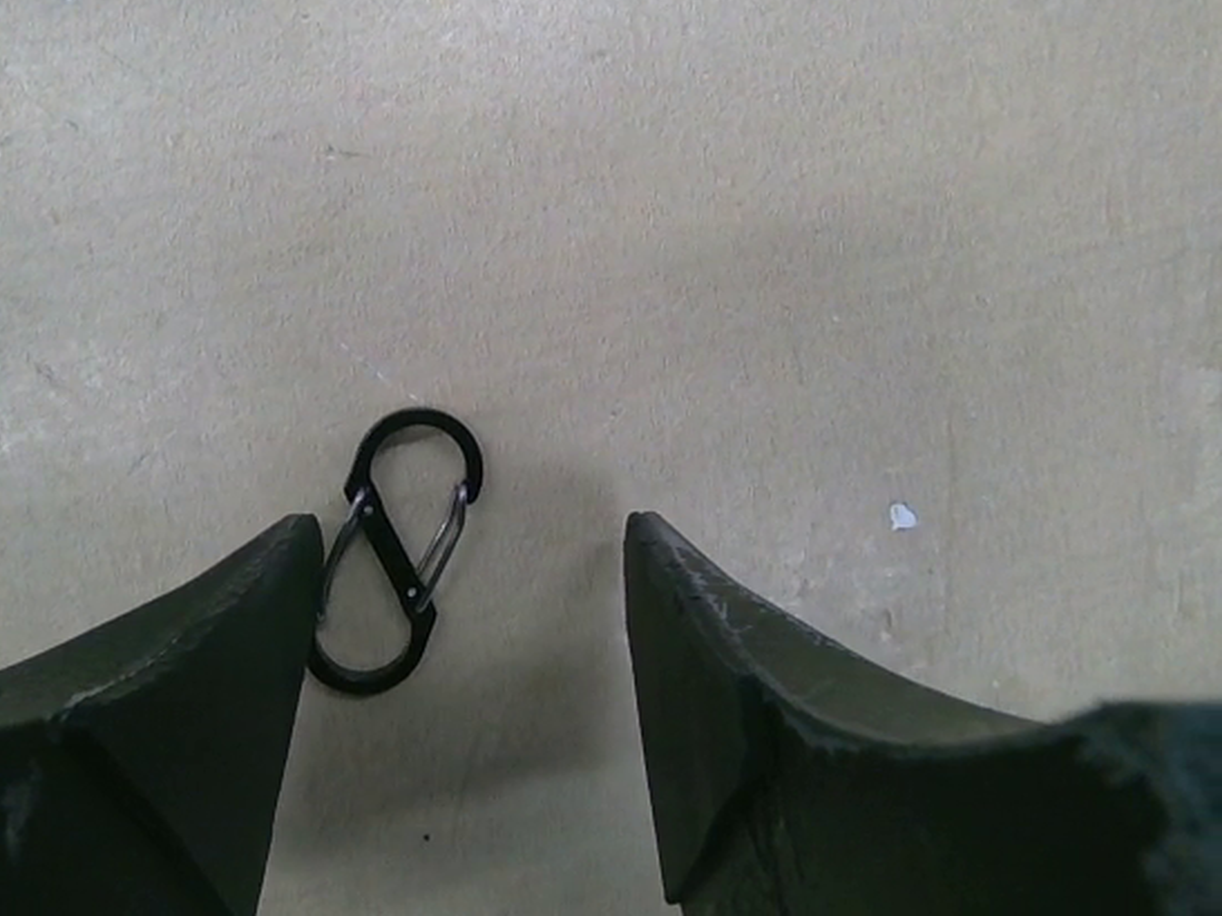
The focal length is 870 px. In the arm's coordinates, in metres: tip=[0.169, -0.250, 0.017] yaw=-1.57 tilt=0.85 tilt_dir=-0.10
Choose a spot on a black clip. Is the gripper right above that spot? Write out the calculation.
Black clip: pixel (414, 579)
Going straight down, the gripper lands at: (467, 526)
Error right in the picture ≈ -0.010 m
Error up in the picture ≈ -0.009 m
Picture right, in the arm's axes = (cos(yaw), sin(yaw)) = (cos(-1.57), sin(-1.57)) = (0.001, -1.000)
Picture up, in the arm's axes = (-sin(yaw), cos(yaw)) = (1.000, 0.001)
Move = error right × picture right + error up × picture up = -0.010 × (0.001, -1.000) + (-0.009) × (1.000, 0.001) = (-0.009, 0.010) m
Target = tip + move = (0.169, -0.250) + (-0.009, 0.010) = (0.160, -0.240) m
Length of the move = √((-0.009)² + 0.010²) = 0.013 m
Lined up (within 0.02 m)? 0.013 < 0.02, so yes
